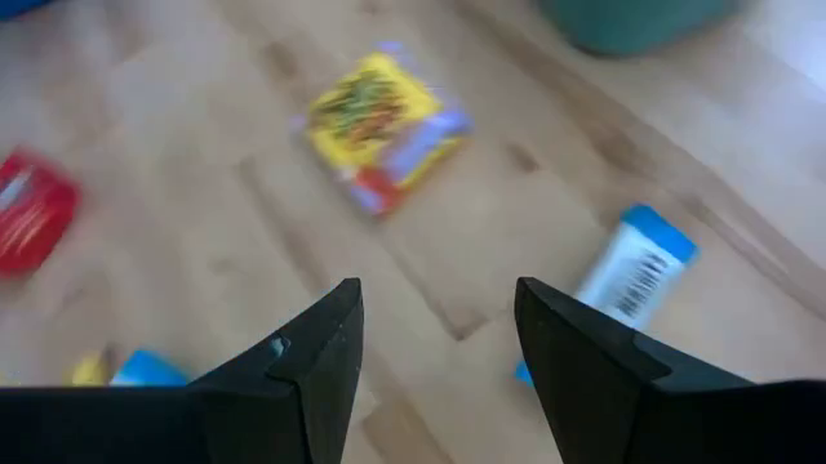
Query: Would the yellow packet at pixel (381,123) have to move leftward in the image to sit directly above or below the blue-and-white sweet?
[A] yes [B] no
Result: [B] no
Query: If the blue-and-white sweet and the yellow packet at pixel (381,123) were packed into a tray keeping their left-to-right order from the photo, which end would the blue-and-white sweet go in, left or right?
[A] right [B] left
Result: [A] right
